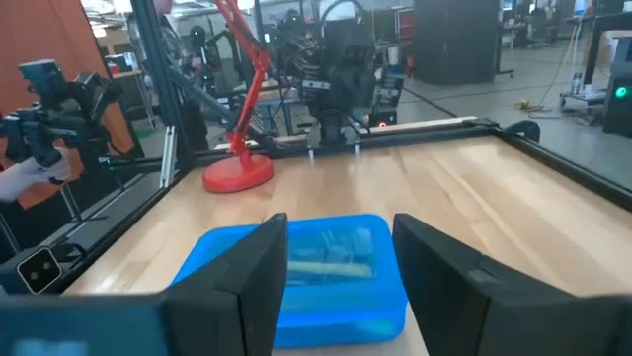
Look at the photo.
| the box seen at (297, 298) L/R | left |
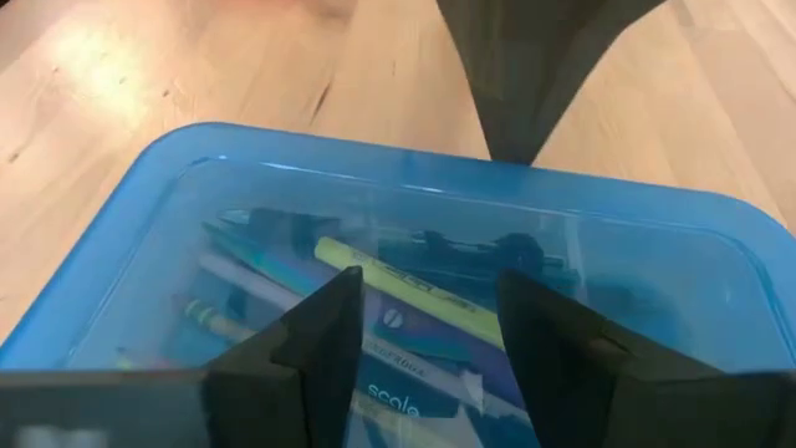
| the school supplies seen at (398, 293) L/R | left |
